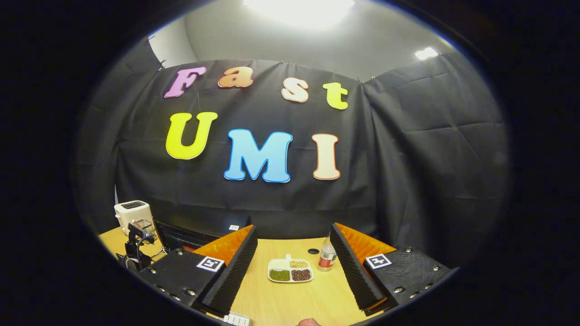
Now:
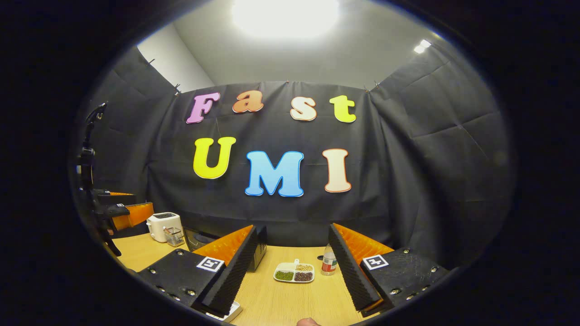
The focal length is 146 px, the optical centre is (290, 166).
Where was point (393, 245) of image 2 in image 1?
[383, 238]
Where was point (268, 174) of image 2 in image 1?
[252, 155]
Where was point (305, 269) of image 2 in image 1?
[300, 265]
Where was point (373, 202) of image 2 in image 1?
[361, 192]
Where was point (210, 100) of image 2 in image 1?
[194, 74]
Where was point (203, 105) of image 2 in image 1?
[185, 79]
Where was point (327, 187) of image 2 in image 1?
[315, 174]
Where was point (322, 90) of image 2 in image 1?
[316, 75]
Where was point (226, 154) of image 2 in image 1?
[205, 131]
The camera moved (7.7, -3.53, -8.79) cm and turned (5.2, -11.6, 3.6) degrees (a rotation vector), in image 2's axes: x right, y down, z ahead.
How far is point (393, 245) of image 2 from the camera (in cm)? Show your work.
Match in image 1: (383, 238)
Lens distortion: too large to triangulate
Estimated depth ~ 57.0 cm
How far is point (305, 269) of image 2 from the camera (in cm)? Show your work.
Match in image 1: (300, 265)
Lens distortion: too large to triangulate
Estimated depth ~ 42.3 cm
